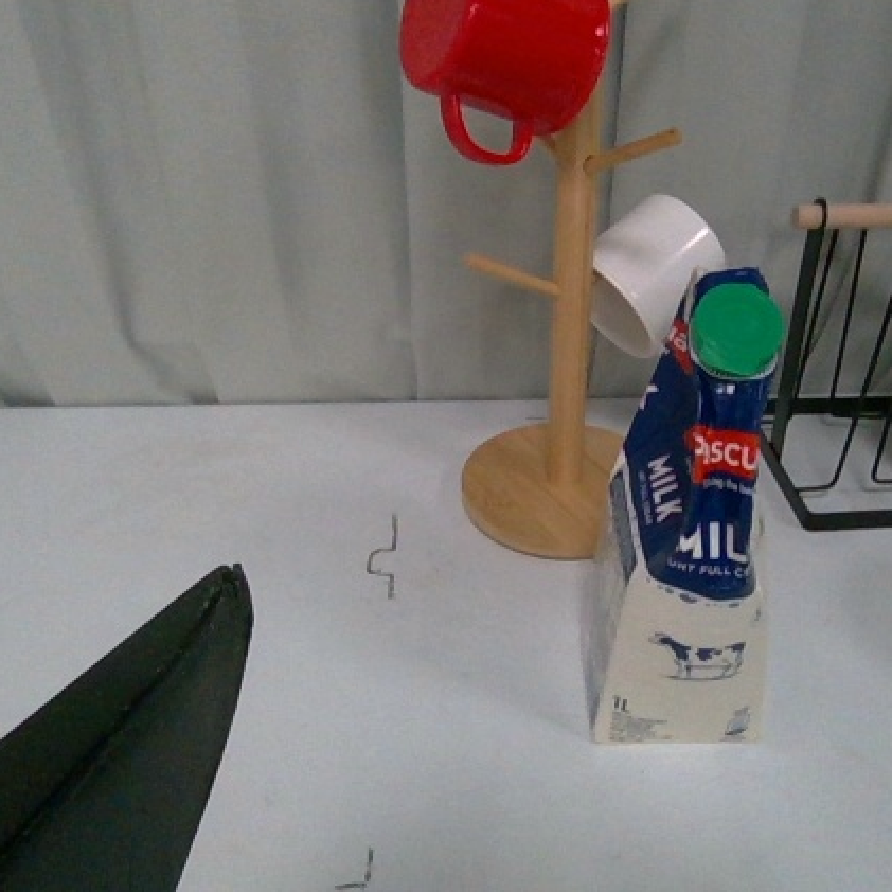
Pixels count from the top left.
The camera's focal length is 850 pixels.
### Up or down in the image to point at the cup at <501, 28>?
up

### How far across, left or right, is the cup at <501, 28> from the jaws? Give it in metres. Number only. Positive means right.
-0.010

